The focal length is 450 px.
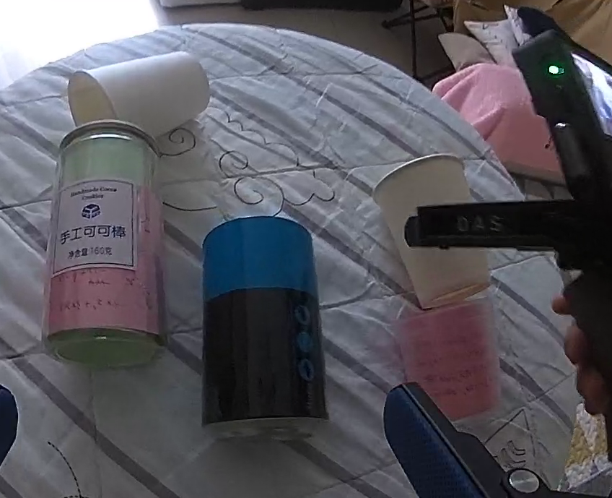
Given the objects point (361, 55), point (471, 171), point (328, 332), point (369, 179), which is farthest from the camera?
point (361, 55)

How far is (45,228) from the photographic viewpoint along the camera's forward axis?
25.8cm

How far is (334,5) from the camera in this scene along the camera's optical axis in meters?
1.780

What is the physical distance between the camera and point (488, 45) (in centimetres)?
120.7

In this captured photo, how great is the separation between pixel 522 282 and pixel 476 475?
312 millimetres

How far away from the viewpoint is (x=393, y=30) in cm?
184.1

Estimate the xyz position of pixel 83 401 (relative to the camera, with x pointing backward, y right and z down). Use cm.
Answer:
(-21.6, -12.2, 8.7)

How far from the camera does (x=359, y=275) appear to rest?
0.307 meters

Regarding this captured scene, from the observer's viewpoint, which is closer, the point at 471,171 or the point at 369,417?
the point at 369,417

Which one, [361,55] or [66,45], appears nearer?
[361,55]

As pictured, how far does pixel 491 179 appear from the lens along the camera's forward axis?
0.396 metres

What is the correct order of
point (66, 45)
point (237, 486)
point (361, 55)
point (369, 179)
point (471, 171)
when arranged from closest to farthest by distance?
1. point (237, 486)
2. point (369, 179)
3. point (471, 171)
4. point (361, 55)
5. point (66, 45)

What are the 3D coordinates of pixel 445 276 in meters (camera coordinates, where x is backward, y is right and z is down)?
(-0.278, 0.091, 0.017)

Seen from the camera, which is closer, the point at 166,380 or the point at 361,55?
the point at 166,380

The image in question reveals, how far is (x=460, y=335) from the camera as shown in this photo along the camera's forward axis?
243mm

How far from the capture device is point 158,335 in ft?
0.674

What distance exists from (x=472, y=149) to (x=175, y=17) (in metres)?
1.532

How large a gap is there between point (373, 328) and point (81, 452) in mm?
196

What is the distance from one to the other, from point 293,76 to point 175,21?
1.422m

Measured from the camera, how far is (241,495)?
8.59 inches

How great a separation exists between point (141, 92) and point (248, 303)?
159 mm

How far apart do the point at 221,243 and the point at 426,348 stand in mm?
131

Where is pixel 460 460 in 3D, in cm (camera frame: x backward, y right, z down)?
(-8.1, 3.4, 4.2)
